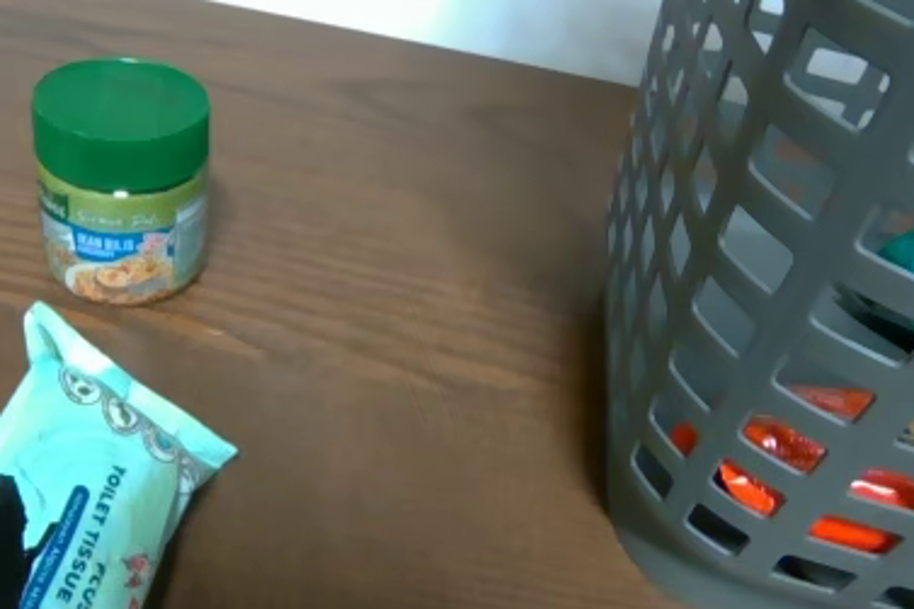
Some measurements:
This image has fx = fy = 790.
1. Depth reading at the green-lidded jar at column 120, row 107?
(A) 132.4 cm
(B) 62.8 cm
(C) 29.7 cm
C
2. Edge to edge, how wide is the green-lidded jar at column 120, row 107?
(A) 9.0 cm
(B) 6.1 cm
B
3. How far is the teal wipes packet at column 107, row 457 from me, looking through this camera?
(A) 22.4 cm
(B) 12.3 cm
A
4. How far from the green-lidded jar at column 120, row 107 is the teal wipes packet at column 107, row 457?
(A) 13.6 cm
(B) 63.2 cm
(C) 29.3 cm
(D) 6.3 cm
A
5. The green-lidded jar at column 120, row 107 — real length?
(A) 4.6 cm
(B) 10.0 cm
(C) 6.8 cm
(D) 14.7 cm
B
